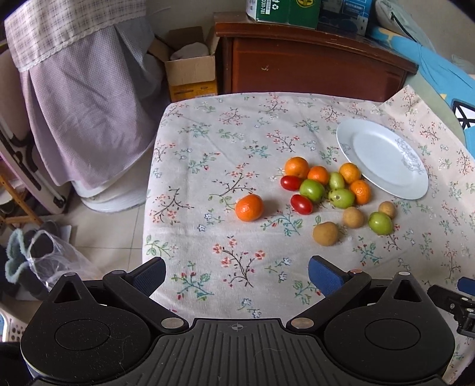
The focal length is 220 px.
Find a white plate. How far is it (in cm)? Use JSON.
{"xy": [385, 158], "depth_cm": 33.7}
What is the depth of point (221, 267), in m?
0.222
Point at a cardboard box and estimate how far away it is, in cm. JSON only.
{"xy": [192, 78], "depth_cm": 48.5}
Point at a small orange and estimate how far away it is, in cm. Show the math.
Pixel: (249, 208)
Edge pixels: (236, 215), (262, 201)
Size in the image = √((262 - 236)² + (215 - 201)²) = 30 px
True size ≈ 3.2 cm
Depth = focal length × true size / size in the image = 220 × 3.2 / 30 = 23.5 cm
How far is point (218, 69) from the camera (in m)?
0.497
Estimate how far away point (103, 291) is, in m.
0.078
